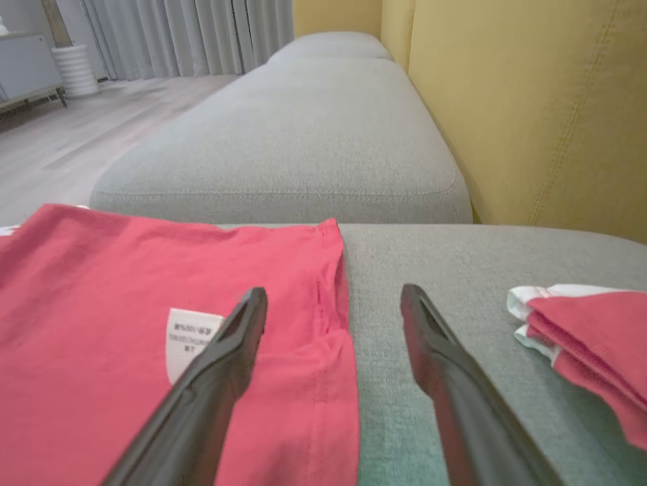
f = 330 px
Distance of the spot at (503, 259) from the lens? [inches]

9.4 in

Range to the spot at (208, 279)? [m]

0.215 m

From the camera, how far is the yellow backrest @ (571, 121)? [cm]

33.7 cm

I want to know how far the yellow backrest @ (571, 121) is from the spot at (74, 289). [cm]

45.7 cm

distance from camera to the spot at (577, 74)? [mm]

319 mm

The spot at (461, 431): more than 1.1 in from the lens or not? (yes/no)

yes

